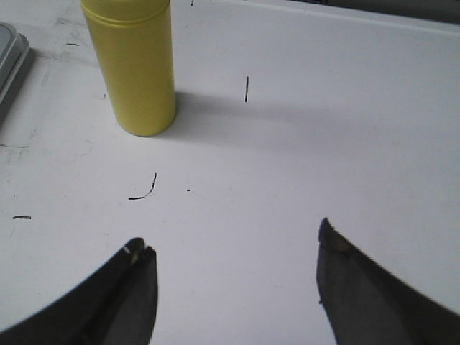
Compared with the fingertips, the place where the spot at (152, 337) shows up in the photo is lower.
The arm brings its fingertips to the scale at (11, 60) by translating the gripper 0.223 m left, 0.042 m up and 0.274 m forward.
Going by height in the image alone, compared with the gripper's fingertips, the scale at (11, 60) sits higher.
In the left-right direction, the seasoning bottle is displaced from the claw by 0.079 m left.
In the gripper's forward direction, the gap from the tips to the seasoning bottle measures 0.191 m.
